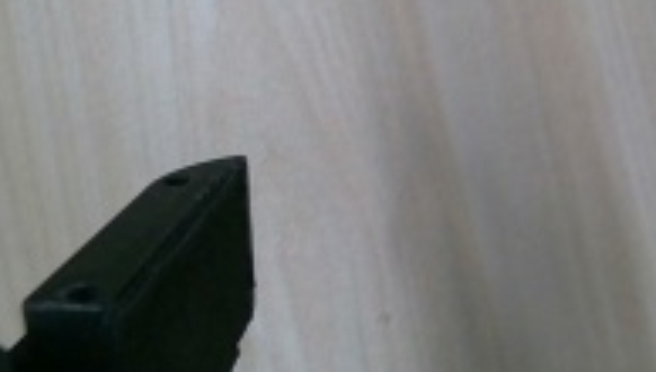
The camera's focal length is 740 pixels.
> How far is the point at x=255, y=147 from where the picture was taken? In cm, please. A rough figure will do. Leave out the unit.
16
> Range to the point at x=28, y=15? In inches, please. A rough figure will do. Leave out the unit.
7
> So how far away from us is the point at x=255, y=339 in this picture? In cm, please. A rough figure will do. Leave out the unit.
16
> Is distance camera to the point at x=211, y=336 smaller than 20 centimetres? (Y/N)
Y
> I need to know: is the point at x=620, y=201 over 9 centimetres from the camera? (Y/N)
Y
